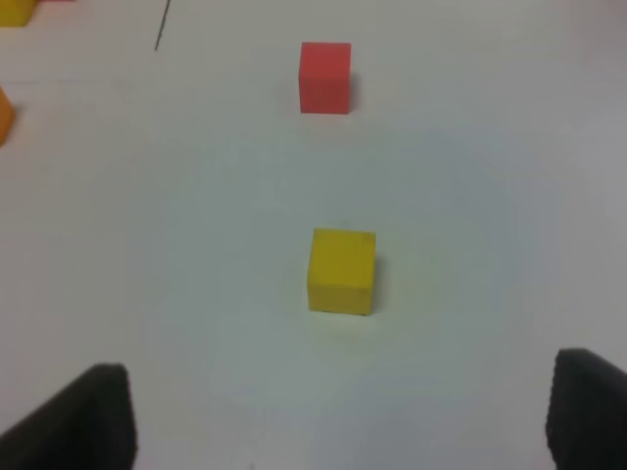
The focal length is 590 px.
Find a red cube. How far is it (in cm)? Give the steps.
Location: (323, 77)
Opposite edges: (324, 112), (325, 42)
Size in the image = sqrt((325 - 324)^2 + (112 - 42)^2) = 70 px
True size: about 5.6 cm
Depth = focal length * true size / size in the image = 590 * 5.6 / 70 = 47.2 cm
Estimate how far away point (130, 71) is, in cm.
54.0
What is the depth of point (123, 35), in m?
0.572
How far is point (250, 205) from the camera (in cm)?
44.3
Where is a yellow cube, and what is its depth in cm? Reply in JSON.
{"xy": [342, 271], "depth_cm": 36.1}
